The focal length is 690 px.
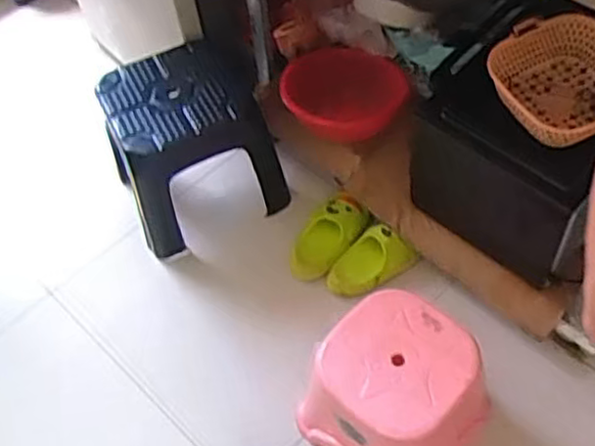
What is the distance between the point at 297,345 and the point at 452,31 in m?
0.73

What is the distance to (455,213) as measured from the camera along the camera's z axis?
136.5 cm

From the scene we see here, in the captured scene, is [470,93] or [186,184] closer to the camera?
[470,93]

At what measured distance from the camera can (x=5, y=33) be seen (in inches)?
79.04

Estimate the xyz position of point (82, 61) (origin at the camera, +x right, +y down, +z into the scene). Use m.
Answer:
(-0.622, -0.470, 2.048)

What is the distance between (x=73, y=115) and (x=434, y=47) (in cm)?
114.3

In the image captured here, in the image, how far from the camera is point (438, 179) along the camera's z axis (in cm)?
137.0

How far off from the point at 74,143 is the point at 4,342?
2.710 ft

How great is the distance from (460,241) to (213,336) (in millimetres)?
519

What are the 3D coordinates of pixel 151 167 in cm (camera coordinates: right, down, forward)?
(-26.9, -10.2, 129.2)

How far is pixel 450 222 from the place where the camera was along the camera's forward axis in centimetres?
140.1

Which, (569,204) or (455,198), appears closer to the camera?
(569,204)

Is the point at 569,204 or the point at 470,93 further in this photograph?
the point at 470,93

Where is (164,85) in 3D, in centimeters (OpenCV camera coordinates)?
(-26.1, -27.1, 138.1)

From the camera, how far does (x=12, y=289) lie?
1.92 meters

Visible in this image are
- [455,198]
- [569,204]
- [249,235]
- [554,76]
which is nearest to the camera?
[569,204]

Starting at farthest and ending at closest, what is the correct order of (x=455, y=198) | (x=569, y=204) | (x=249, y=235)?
(x=249, y=235) > (x=455, y=198) > (x=569, y=204)

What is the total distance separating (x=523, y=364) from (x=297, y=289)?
47.7 centimetres

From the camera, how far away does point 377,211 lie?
1366mm

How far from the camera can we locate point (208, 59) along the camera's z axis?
4.745ft

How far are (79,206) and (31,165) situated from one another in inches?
6.96

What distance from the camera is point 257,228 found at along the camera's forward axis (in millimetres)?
1525

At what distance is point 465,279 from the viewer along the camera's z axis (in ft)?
4.21
